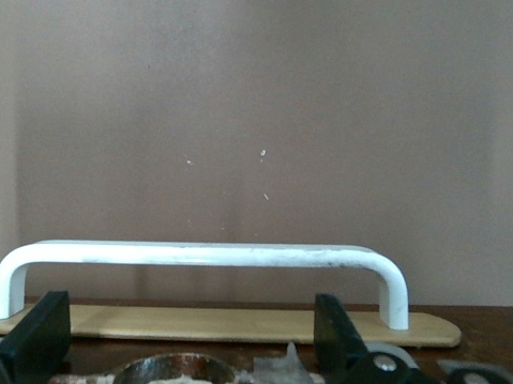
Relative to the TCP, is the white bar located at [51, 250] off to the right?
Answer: Nope.
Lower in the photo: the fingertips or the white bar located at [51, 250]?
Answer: The fingertips.
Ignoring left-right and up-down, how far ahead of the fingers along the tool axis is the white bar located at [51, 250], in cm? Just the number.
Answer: 1.7
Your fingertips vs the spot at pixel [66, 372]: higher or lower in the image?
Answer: Higher.
